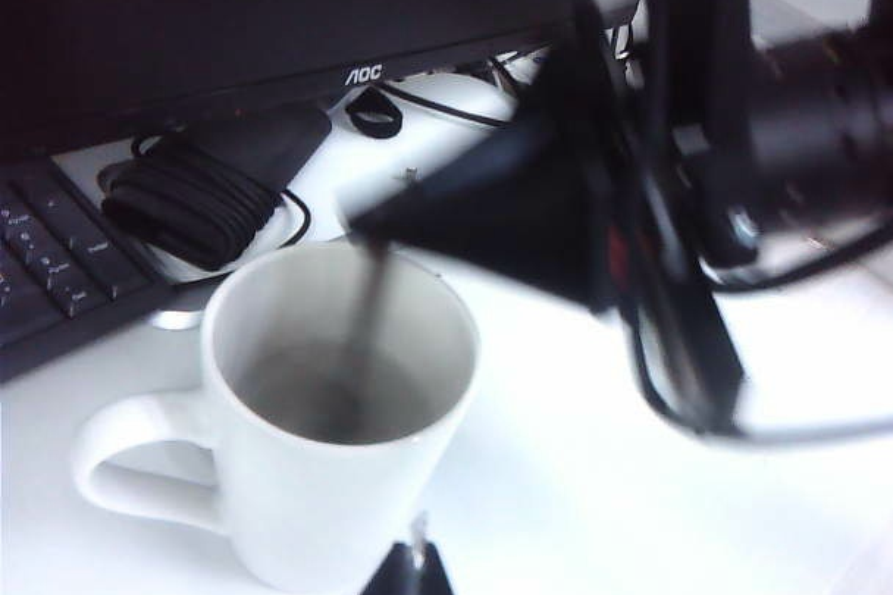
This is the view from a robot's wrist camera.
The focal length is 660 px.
approach-axis distance from the gripper tips to the spoon at (364, 316) ... 141 mm
L/R offset from the jaws to the spoon at (364, 316) ... 34 mm left
